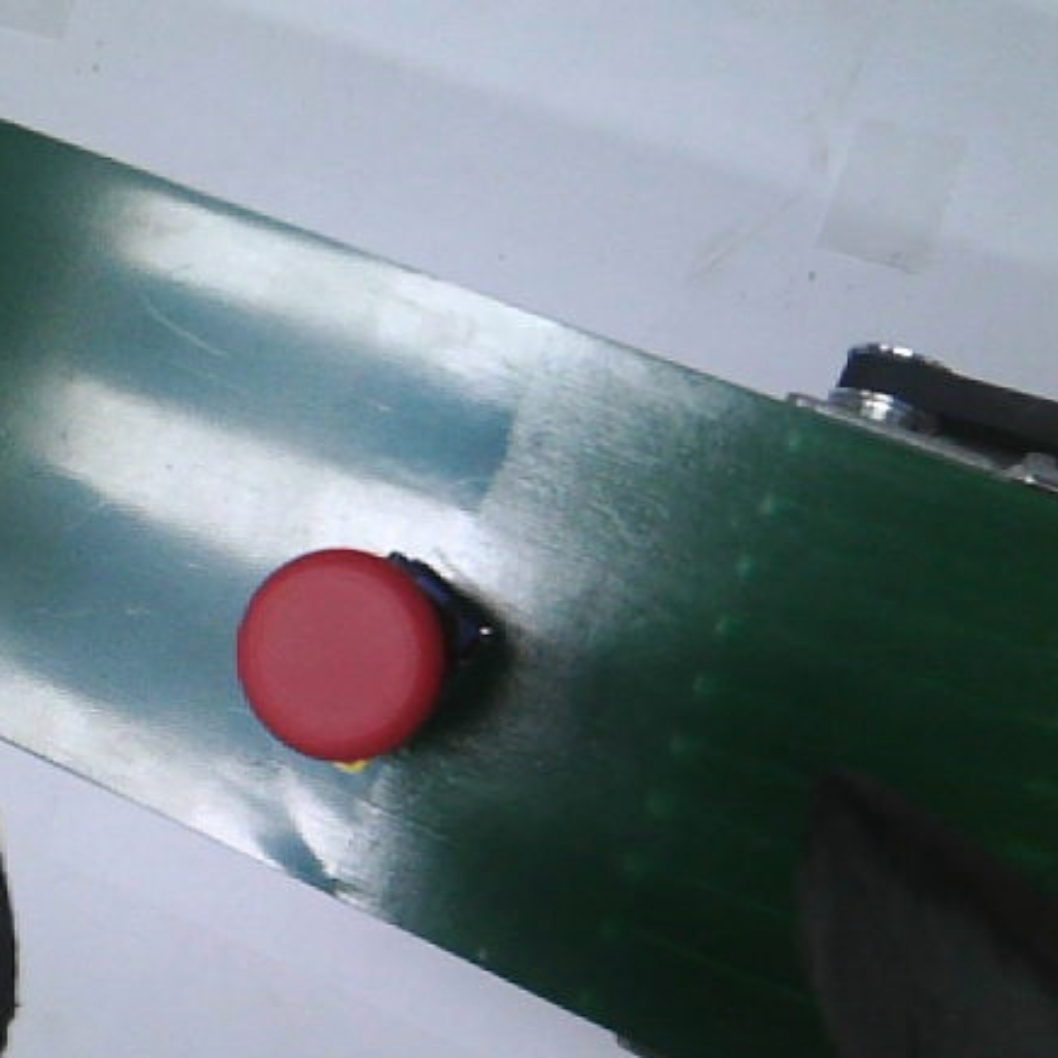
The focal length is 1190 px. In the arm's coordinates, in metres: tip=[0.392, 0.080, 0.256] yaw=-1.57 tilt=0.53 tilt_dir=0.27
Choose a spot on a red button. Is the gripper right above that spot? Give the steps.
Red button: at (340, 652)
Where the gripper would land: (530, 796)
Error right in the image ~ -0.020 m
Error up in the image ~ 0.026 m
Image right, in the arm's axes = (cos(yaw), sin(yaw)) = (cos(-1.57), sin(-1.57)) = (0.001, -1.000)
Image up, in the arm's axes = (-sin(yaw), cos(yaw)) = (1.000, 0.001)
Move = error right * image right + error up * image up = -0.020 * (0.001, -1.000) + 0.026 * (1.000, 0.001) = (0.026, 0.020) m
Target = tip + move = (0.392, 0.080) + (0.026, 0.020) = (0.418, 0.100) m
Distance to move = sqrt(0.026**2 + 0.020**2) = 0.033 m
Lined up (within 0.02 m)? 0.033 >= 0.02, so no
